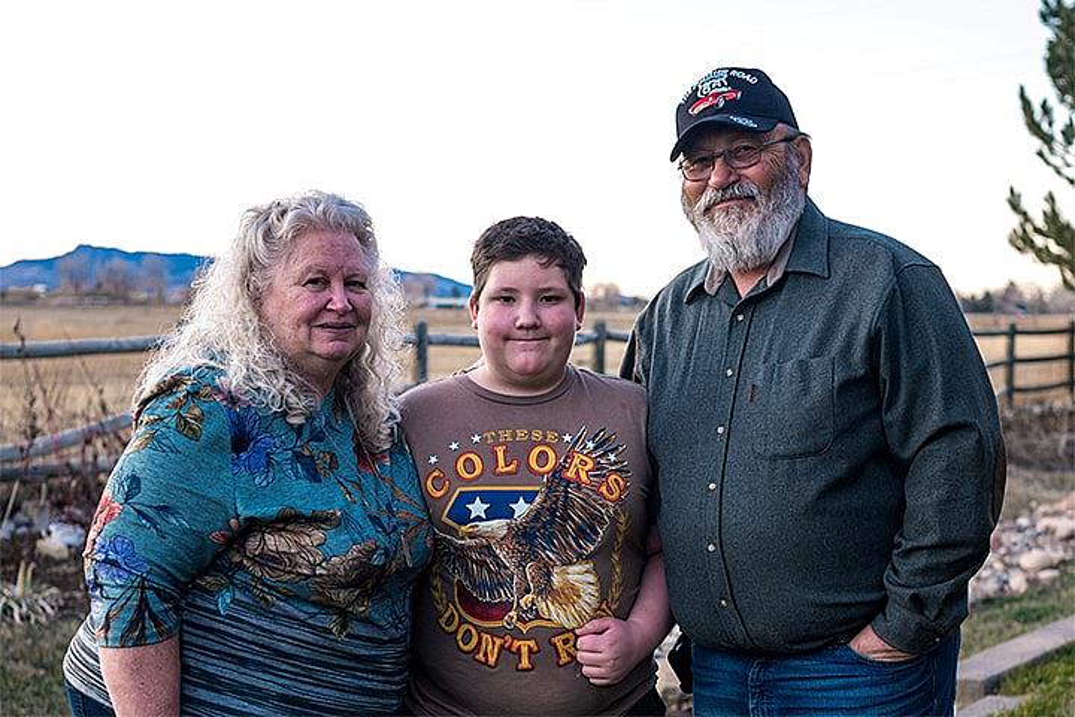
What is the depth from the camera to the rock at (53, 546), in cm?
685.5
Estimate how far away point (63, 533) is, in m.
6.980
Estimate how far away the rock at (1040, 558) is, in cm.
877.3
